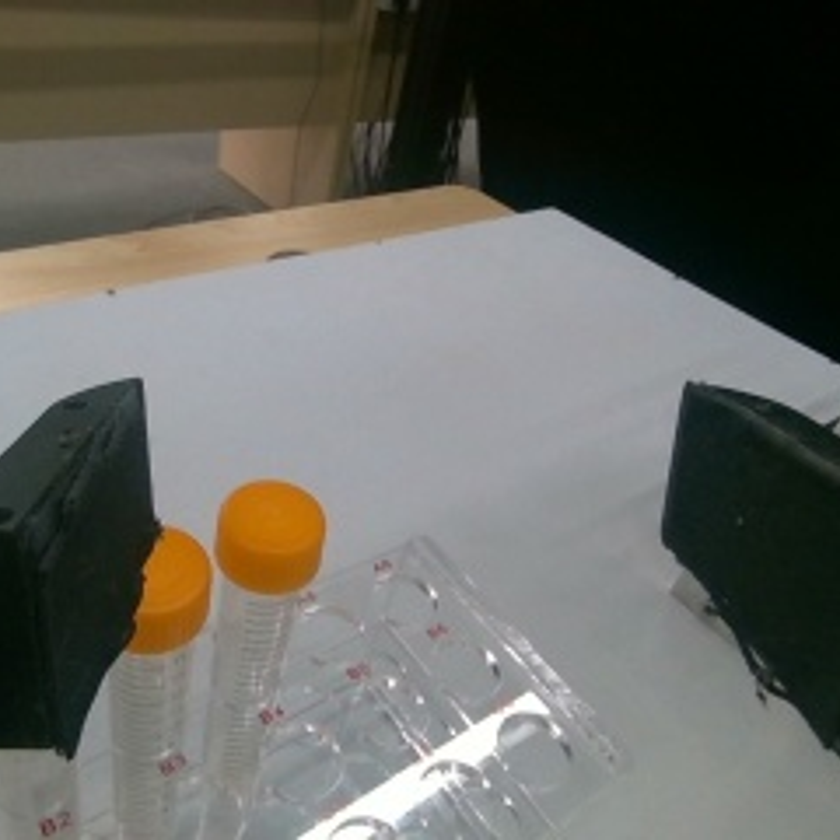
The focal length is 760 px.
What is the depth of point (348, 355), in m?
0.420
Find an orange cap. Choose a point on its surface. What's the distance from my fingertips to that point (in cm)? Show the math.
Where the fingertips would meet: at (399, 433), depth: about 11.2 cm
Orange cap: at (274, 523), depth: about 14.5 cm
Ahead = object depth - fingertip depth = 14.5 - 11.2 = 3.3 cm
Right of the fingertips: about -2.1 cm
Down from the fingertips: about 1.8 cm
Total distance = sqrt(ahead^2 + right^2 + down^2) = sqrt(3.3^2 + (-2.1)^2 + 1.8^2) = 4.3 cm
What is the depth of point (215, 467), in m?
0.332
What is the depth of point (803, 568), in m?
0.077
